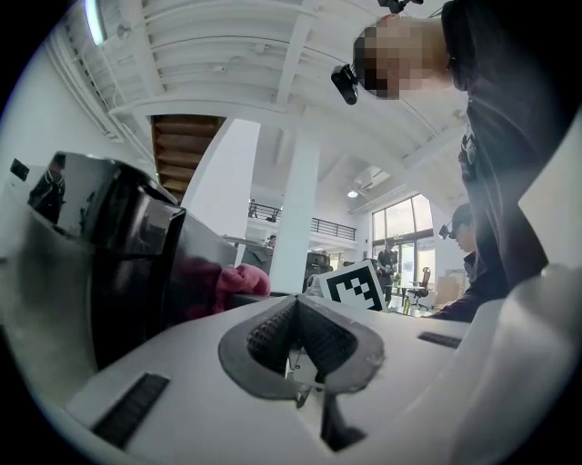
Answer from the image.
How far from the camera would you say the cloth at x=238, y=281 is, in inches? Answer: The camera is 6.1 in from the cloth at x=238, y=281.
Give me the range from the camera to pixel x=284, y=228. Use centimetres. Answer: Maybe 92.5 cm.
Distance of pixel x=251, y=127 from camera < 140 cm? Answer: No
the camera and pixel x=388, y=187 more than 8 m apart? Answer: No
